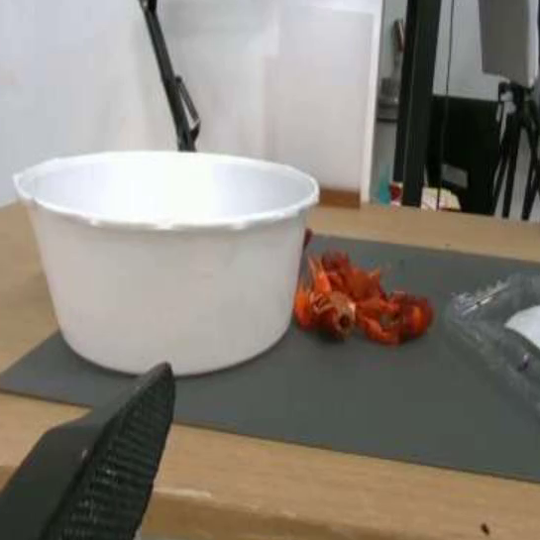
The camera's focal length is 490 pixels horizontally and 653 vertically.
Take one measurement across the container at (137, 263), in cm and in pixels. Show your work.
True size ≈ 17.3 cm
Edge pixels: (43, 263), (298, 263)
Apparent size = 298 - 43 = 255 px
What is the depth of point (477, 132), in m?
2.447
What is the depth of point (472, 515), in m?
0.253
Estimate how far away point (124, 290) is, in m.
0.302
